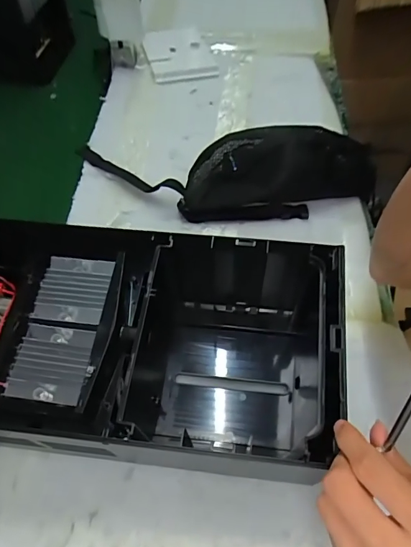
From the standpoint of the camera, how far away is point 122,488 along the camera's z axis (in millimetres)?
366

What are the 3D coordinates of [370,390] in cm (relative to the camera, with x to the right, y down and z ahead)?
(17.8, 12.8, 40.8)

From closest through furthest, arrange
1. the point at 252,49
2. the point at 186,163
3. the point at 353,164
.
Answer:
the point at 353,164
the point at 186,163
the point at 252,49

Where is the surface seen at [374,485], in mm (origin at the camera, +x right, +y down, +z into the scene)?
(86, 108, 183)

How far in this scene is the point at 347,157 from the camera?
583 mm

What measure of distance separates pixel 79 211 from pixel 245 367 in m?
0.35

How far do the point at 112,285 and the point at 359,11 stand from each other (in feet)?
5.96

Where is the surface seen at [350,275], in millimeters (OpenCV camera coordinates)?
(190, 7, 521)

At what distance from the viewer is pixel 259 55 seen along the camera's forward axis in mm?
1017

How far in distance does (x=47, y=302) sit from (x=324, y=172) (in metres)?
0.41

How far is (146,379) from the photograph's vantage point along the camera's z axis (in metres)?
0.42

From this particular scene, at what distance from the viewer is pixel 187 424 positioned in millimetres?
393

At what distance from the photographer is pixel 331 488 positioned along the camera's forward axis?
193 millimetres

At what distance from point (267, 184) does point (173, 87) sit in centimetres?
41.1

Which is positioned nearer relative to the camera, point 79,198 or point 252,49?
point 79,198

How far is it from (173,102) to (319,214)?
16.32 inches

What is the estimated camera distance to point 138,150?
0.69 m

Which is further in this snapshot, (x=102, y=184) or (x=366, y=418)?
(x=102, y=184)

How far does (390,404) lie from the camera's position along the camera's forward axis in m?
0.40

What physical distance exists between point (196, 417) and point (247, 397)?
0.191 feet

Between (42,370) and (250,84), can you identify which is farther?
(250,84)

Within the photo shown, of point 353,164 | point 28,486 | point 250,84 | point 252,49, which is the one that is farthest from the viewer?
point 252,49

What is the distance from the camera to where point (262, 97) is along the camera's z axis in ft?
2.85
